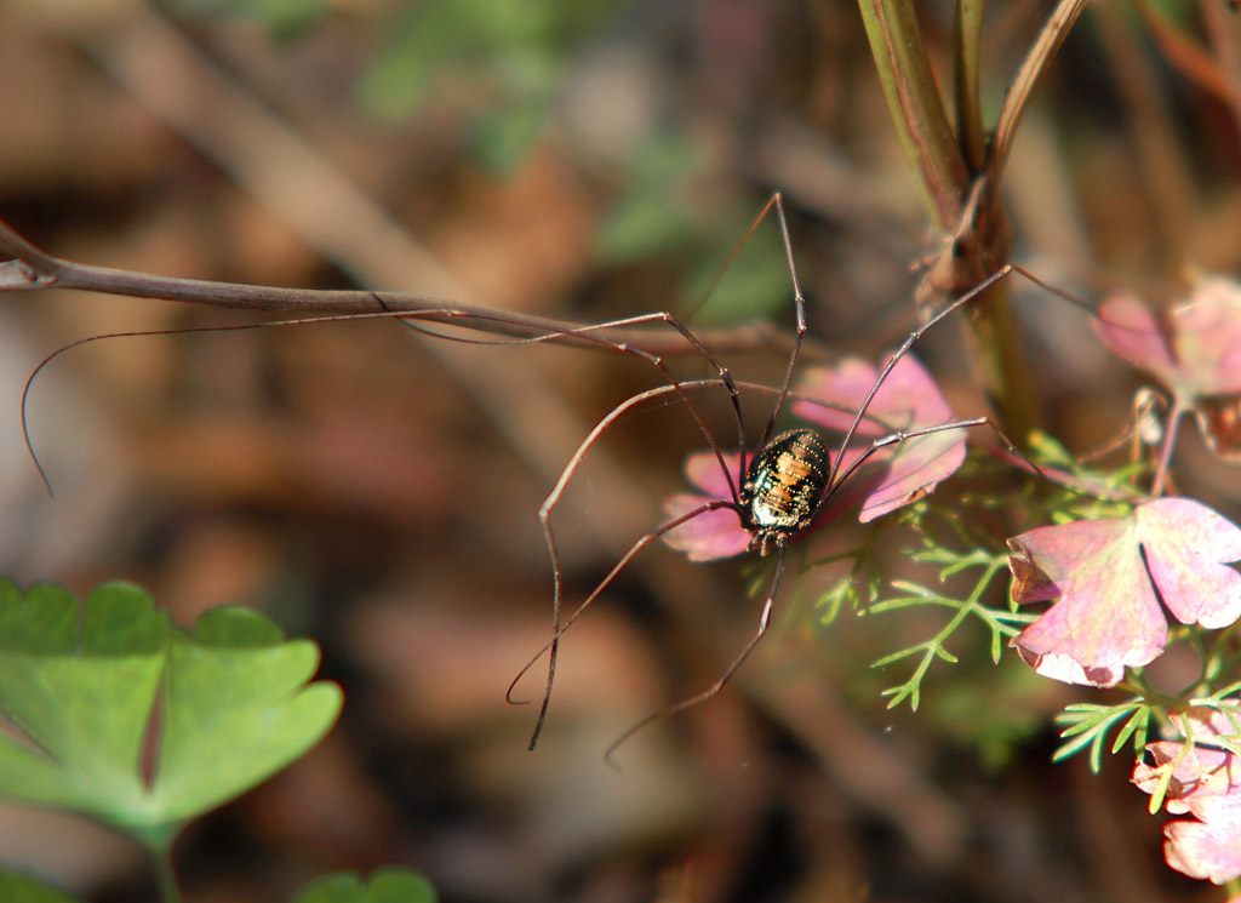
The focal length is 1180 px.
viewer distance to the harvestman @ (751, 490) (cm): 6.2
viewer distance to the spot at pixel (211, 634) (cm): 5.9
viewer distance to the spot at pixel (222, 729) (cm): 5.9
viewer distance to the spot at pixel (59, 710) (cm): 5.8
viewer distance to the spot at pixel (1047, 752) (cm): 9.0
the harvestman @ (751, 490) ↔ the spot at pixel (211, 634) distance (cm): 2.9
